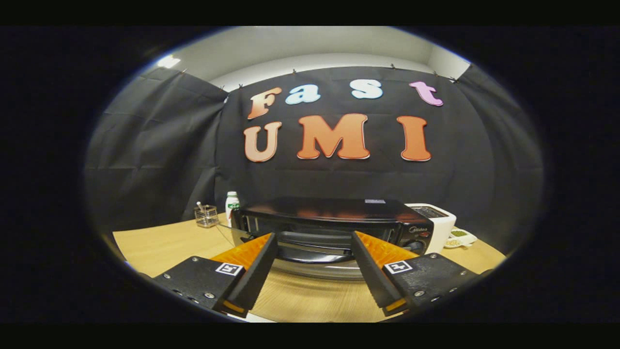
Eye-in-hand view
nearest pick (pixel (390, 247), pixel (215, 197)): pixel (390, 247)
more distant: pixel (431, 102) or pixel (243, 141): pixel (243, 141)
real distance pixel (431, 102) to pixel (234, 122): 136.2 centimeters
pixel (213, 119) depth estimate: 100.2 centimeters
